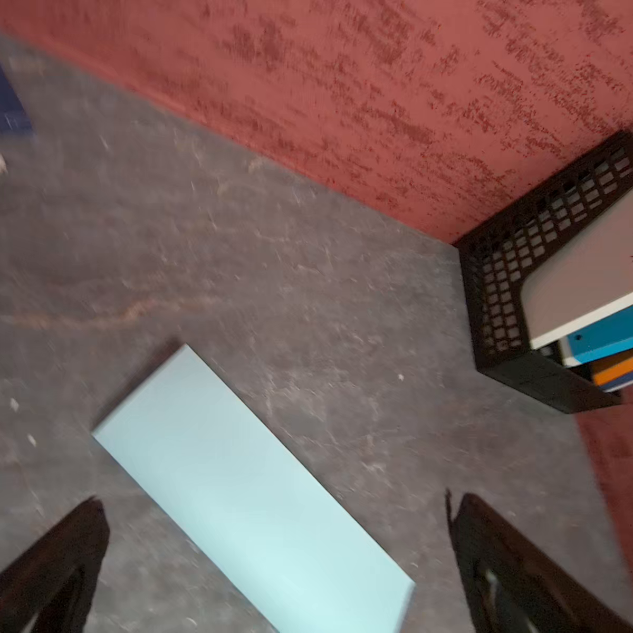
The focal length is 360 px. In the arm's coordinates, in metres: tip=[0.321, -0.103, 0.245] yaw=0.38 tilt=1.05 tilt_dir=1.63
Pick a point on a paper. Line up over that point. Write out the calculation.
Paper: at (248, 504)
Where the gripper would land: (132, 520)
Error right in the image ≈ 0.092 m
Error up in the image ≈ 0.012 m
Image right, in the arm's axes = (cos(yaw), sin(yaw)) = (cos(0.38), sin(0.38)) = (0.929, 0.371)
Image up, in the arm's axes = (-sin(yaw), cos(yaw)) = (-0.371, 0.929)
Move = error right * image right + error up * image up = 0.092 * (0.929, 0.371) + 0.012 * (-0.371, 0.929) = (0.081, 0.045) m
New position = tip + move = (0.321, -0.103) + (0.081, 0.045) = (0.402, -0.058) m
Distance to move = sqrt(0.081^2 + 0.045^2) = 0.093 m
Lined up before the move (within 0.02 m)? 0.093 >= 0.02, so no
